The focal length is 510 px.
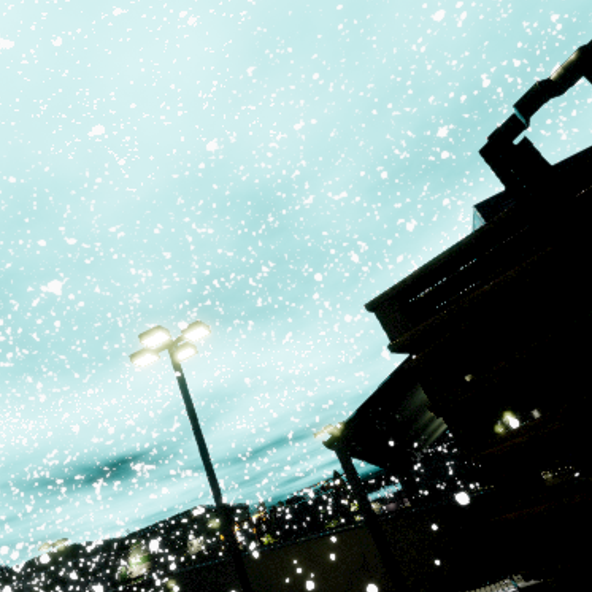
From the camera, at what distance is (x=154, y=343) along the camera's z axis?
13850 millimetres

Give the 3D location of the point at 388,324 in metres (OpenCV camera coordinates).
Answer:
(0.34, 0.12, 2.07)

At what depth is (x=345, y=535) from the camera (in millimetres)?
19030

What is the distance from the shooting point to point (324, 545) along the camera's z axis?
19.1 meters

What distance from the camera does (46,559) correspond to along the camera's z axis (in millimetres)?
9277

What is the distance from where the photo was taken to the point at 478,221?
55.8 ft

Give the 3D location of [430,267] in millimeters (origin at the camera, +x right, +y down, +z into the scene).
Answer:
(480, -99, 1993)

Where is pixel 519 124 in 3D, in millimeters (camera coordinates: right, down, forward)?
(655, -511, 1682)

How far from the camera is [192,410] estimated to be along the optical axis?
44.5 ft

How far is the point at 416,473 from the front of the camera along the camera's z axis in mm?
77809

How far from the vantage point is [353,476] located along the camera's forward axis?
39.1 ft

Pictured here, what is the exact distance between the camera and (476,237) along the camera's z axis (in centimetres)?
192

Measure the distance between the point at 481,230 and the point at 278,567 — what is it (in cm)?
2029
